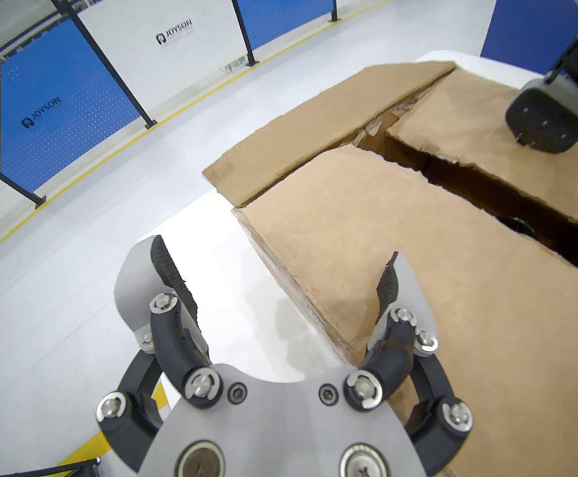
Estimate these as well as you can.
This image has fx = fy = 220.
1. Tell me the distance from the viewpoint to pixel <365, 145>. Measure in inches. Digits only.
8.8
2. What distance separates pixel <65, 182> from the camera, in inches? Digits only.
84.1
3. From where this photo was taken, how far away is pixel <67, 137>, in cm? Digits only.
196.7
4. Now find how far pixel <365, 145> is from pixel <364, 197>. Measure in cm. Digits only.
9.5
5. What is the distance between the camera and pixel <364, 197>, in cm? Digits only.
16.2
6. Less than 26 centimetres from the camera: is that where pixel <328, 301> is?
Yes
